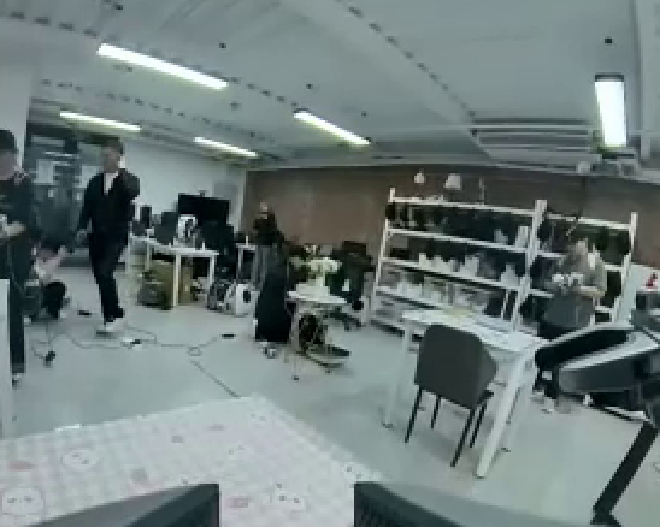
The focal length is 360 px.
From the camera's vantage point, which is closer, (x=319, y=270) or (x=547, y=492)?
(x=547, y=492)

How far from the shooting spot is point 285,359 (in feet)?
10.320

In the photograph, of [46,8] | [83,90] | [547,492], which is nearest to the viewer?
[547,492]

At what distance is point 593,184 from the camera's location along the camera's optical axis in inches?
138.86

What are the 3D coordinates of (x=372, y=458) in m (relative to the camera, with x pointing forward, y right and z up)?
(1.861, 0.256, -1.082)

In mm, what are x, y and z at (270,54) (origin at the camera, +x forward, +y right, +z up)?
(3227, -517, 2008)

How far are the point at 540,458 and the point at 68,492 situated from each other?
2.627m

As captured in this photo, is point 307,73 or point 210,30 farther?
point 307,73

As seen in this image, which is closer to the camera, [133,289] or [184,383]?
[184,383]

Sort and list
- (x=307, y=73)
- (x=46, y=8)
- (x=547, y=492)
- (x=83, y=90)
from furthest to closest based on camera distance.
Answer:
(x=83, y=90) > (x=307, y=73) > (x=46, y=8) > (x=547, y=492)

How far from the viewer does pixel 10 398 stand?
101.9 centimetres

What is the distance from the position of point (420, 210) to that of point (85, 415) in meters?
4.205

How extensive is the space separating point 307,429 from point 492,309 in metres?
3.628

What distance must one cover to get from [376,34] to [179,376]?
300.4 cm

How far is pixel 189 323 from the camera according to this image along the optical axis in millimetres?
3642

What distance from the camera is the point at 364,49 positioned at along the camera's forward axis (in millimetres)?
2647

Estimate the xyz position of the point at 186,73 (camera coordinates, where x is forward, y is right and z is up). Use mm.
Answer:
(2831, -1185, 1671)

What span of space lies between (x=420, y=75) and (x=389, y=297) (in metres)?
2.814

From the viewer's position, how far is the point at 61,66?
10.844 ft

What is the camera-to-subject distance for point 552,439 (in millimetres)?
2385

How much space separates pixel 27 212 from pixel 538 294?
14.418ft

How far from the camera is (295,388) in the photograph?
8.511ft

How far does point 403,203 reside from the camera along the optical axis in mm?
4761
